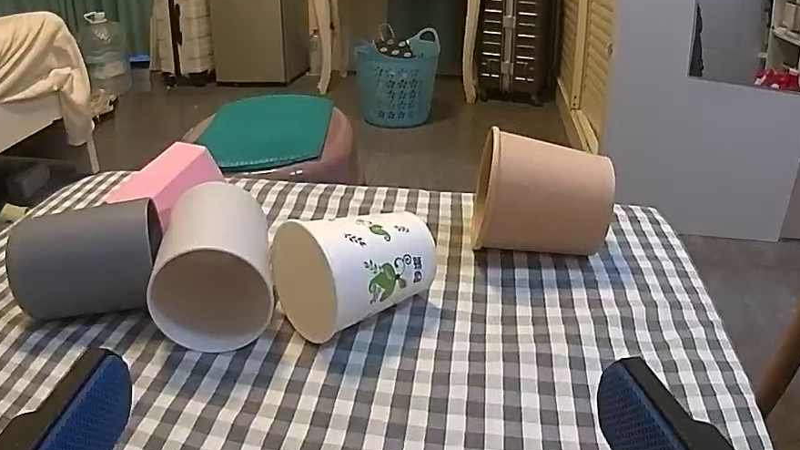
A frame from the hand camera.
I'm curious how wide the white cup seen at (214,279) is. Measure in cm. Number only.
6
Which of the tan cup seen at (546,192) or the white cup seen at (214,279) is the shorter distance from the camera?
white cup
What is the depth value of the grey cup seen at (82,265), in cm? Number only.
31
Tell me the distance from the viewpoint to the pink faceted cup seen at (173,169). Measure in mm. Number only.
422
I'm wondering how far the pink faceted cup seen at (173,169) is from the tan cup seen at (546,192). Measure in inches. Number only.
11
